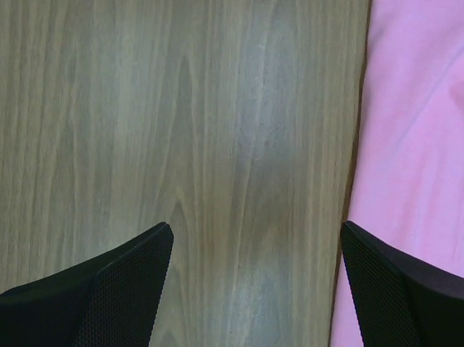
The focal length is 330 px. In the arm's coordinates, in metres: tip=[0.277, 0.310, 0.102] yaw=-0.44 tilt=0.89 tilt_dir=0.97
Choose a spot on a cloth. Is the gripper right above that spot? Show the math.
Cloth: at (440, 185)
Where the gripper would land: (237, 215)
Gap right in the image ≈ 0.156 m
Gap up in the image ≈ 0.019 m
Image right, in the arm's axes = (cos(yaw), sin(yaw)) = (cos(-0.44), sin(-0.44)) = (0.905, -0.426)
Image up, in the arm's axes = (-sin(yaw), cos(yaw)) = (0.426, 0.905)
Move = gap right * image right + gap up * image up = 0.156 * (0.905, -0.426) + 0.019 * (0.426, 0.905) = (0.149, -0.049) m
New position = tip + move = (0.277, 0.310) + (0.149, -0.049) = (0.426, 0.261) m
Distance to move = sqrt(0.149^2 + (-0.049)^2) = 0.157 m
Lined up (within 0.02 m)? 0.157 >= 0.02, so no
